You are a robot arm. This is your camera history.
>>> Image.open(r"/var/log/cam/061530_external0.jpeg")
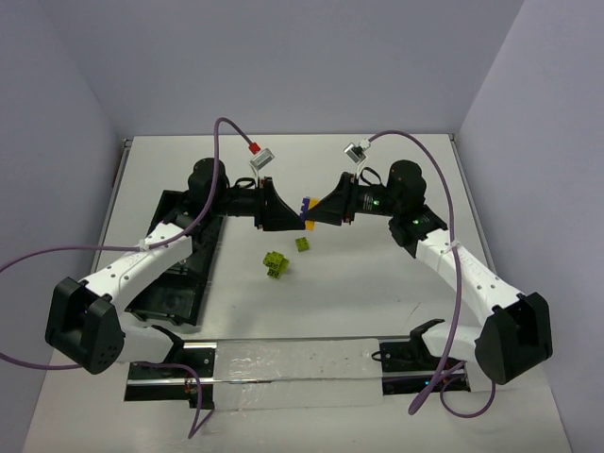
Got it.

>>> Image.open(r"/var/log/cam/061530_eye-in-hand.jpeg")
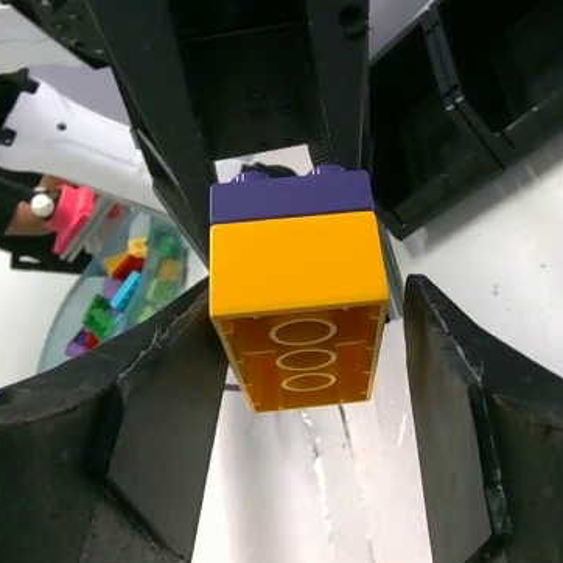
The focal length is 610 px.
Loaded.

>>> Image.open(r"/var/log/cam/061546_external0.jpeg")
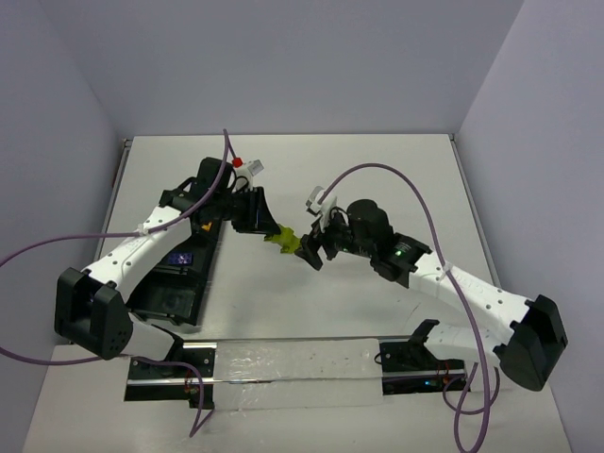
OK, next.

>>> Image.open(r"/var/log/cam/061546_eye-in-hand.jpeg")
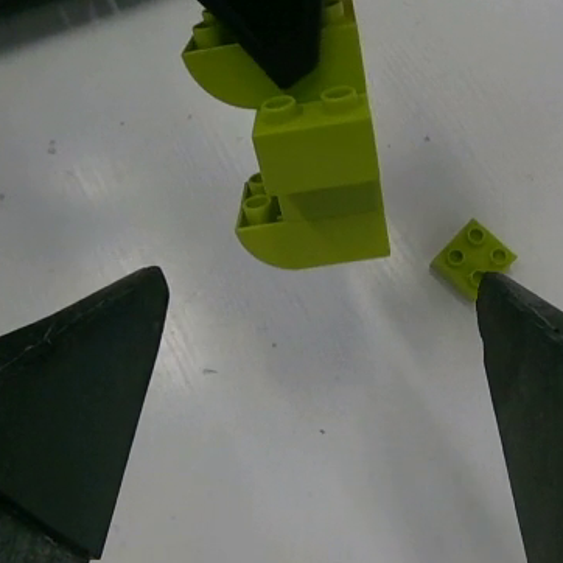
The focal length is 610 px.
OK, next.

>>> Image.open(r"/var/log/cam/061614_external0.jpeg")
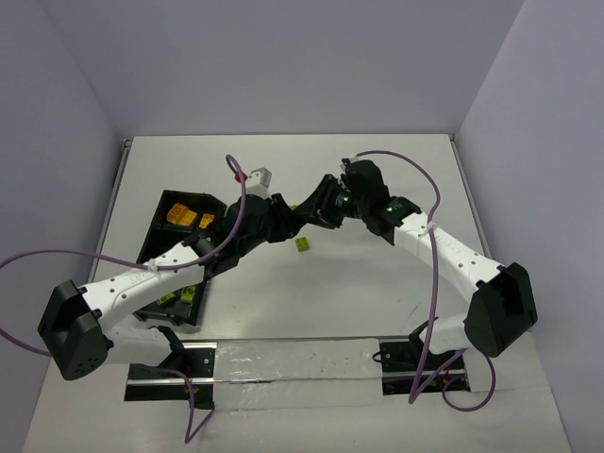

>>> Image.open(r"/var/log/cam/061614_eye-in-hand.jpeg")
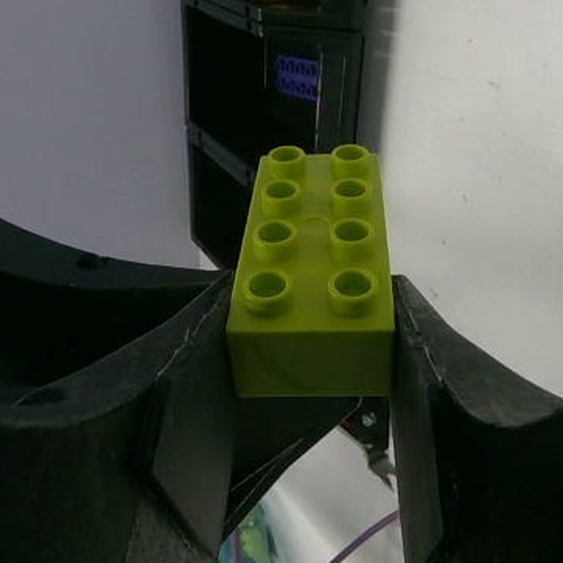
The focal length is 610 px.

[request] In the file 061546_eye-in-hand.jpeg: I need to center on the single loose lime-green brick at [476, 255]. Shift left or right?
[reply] Right
